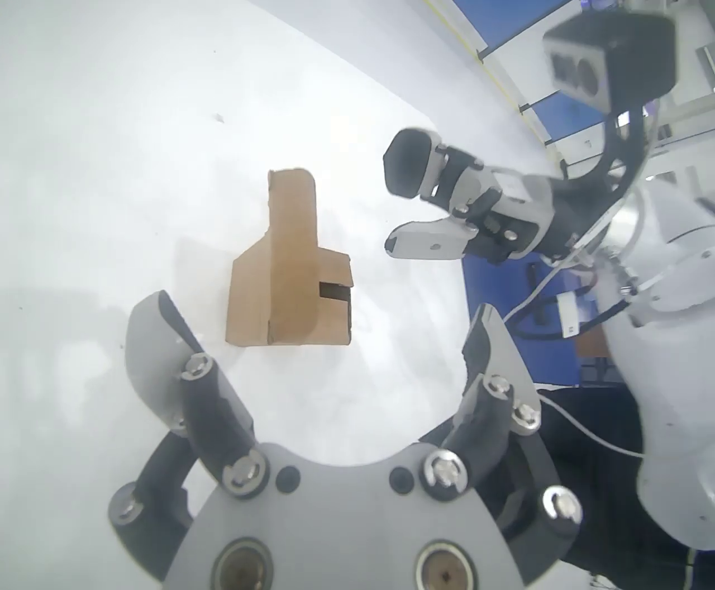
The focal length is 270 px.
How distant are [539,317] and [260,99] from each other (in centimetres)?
63.8

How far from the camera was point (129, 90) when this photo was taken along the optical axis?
215 millimetres

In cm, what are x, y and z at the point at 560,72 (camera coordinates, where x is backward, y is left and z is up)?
(-13.7, -12.0, 12.5)

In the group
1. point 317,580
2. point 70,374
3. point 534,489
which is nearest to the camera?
point 317,580

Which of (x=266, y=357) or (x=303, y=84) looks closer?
(x=266, y=357)

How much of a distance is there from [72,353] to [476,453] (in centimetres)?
25.1

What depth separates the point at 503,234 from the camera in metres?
0.167

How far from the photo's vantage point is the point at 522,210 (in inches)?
6.53

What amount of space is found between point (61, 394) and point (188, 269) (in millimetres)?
125

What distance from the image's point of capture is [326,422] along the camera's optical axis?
0.304 meters

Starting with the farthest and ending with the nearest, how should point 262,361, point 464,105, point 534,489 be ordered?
point 464,105, point 262,361, point 534,489

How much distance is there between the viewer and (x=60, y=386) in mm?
168

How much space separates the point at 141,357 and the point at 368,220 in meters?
0.354

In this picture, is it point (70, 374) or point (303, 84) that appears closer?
point (70, 374)

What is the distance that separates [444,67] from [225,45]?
2907mm

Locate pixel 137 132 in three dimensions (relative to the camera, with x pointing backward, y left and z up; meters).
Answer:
(-0.217, 0.181, 0.140)

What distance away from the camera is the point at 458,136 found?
7.489 feet

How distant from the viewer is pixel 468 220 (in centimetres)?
16.1

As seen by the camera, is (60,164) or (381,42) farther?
(381,42)

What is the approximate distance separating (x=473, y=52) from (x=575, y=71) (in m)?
4.104

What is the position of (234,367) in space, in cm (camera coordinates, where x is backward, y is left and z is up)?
(-24.8, 10.5, -6.8)

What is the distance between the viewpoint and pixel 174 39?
9.52 inches

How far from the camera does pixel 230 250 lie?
0.849 feet
